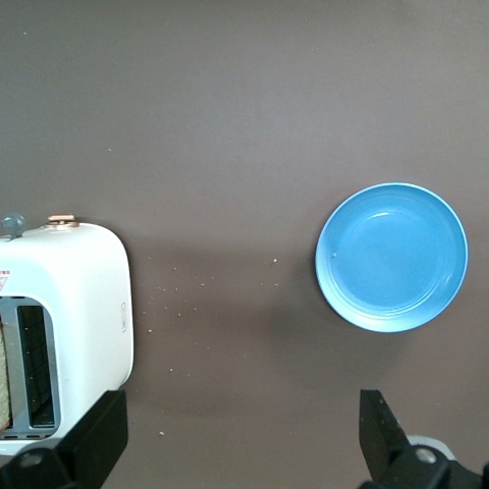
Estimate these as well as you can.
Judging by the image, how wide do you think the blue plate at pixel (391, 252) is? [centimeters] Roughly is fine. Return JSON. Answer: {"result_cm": 20}
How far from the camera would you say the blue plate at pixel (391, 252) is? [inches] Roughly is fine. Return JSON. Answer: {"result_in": 21}
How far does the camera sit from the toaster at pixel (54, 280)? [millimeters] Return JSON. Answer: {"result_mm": 369}
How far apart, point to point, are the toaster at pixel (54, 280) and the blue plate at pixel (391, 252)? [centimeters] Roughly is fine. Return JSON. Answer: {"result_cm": 40}
